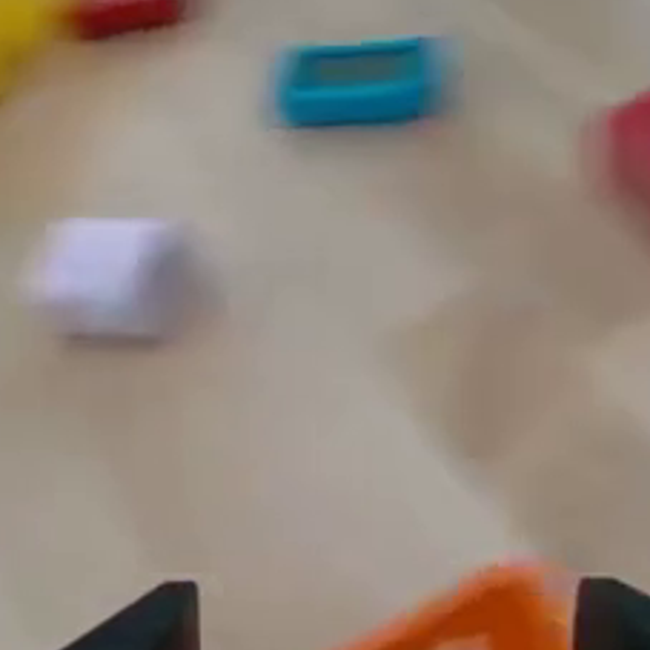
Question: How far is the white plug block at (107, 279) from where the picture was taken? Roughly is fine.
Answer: Estimated at 13 in.

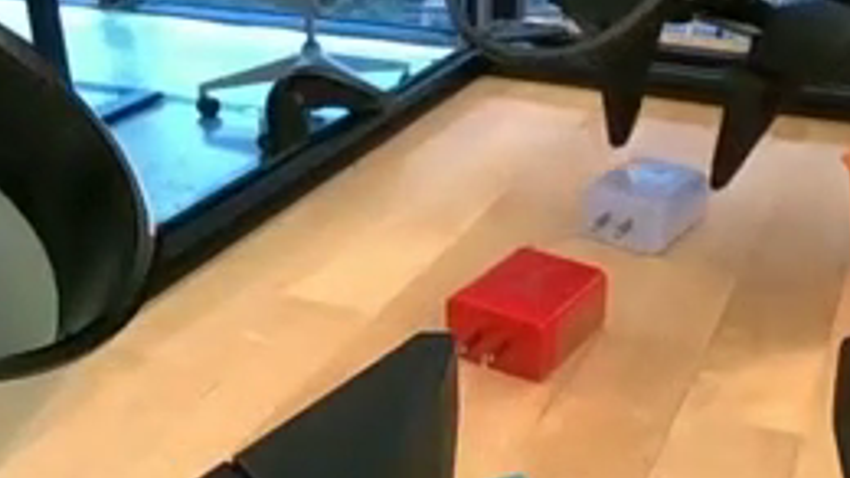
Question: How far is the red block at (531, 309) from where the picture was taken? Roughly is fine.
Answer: Estimated at 16 in.

